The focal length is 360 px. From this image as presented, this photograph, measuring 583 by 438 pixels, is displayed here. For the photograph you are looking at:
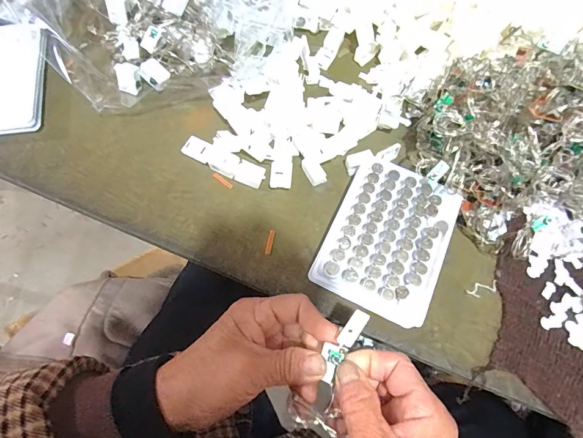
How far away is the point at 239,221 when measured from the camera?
32.4 centimetres

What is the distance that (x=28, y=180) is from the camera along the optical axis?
324 mm

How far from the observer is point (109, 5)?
364 mm

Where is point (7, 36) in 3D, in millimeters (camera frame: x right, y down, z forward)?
(-292, -188, 368)

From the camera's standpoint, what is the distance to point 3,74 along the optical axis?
37.8 centimetres

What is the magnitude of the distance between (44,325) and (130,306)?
15.2 cm

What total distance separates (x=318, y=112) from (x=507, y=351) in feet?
0.878

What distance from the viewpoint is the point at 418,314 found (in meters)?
0.279

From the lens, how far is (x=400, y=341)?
293 mm

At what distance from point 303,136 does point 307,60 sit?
98 millimetres

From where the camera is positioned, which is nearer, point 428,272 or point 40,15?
point 428,272

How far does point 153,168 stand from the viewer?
0.342m

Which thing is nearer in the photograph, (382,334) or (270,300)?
(270,300)

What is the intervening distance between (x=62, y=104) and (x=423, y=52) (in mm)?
387

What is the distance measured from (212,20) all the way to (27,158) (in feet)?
0.746

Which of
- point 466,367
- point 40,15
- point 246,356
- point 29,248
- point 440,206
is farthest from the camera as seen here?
point 29,248

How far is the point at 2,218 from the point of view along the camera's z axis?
3.379 ft

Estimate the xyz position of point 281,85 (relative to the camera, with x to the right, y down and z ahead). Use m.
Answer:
(-0.010, -0.137, 0.366)

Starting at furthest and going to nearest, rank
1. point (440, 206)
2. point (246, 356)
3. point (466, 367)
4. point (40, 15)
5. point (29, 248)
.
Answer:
point (29, 248)
point (40, 15)
point (440, 206)
point (466, 367)
point (246, 356)

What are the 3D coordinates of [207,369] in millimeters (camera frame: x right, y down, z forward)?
(-55, 98, 233)

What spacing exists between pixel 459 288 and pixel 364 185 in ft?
0.402

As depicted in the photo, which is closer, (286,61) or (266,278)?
(266,278)

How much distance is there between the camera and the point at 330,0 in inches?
16.37
